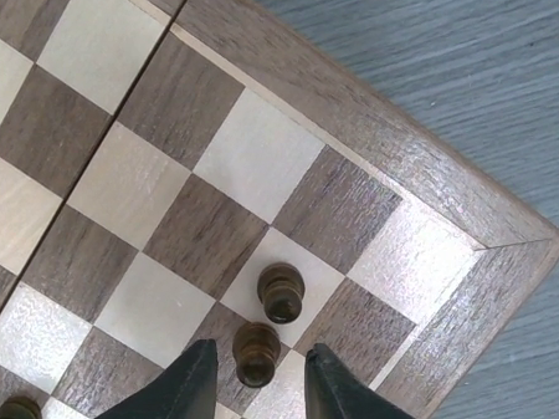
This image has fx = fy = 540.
- Along the line the hand is pointing, how far ahead of the fingertips does the checkered wooden chessboard located at column 78, row 177 lie? No need to be exact.
- 53 mm in the pointing direction.
- Which way must you shift to be aligned with the checkered wooden chessboard located at column 78, row 177: left or right?
- Easy: left.
